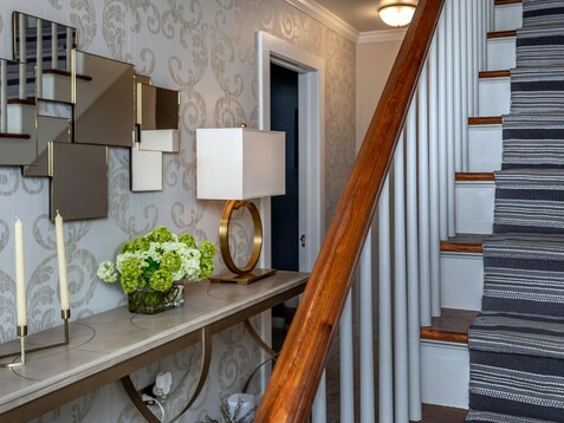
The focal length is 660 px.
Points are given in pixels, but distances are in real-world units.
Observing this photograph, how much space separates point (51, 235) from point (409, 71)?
1331mm

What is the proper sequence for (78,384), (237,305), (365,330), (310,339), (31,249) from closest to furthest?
1. (310,339)
2. (365,330)
3. (78,384)
4. (31,249)
5. (237,305)

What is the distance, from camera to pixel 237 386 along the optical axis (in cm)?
351

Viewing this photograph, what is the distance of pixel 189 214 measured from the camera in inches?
119

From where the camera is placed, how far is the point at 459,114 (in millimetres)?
2094

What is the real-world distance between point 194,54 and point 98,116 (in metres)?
0.80

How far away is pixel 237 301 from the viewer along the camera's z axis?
2551 mm

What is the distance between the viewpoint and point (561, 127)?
2204 millimetres

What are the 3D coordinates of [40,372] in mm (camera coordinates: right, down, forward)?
(-615, 412, 1663)

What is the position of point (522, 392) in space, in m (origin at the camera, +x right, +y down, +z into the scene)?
(0.56, 0.42, 1.56)

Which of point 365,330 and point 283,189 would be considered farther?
point 283,189

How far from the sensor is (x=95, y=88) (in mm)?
2339

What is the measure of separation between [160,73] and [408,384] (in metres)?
1.80

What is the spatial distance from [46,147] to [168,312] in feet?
2.33

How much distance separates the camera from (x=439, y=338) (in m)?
1.64

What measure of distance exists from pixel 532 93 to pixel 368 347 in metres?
1.44

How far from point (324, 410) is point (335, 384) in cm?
310

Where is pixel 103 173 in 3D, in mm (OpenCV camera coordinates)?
(-649, -140, 2391)

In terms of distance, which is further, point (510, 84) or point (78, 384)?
point (510, 84)

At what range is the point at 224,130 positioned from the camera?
112 inches

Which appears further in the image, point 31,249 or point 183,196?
point 183,196

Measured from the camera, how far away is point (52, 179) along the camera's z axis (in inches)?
85.3

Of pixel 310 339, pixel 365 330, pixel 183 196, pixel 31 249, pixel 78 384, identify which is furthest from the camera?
pixel 183 196
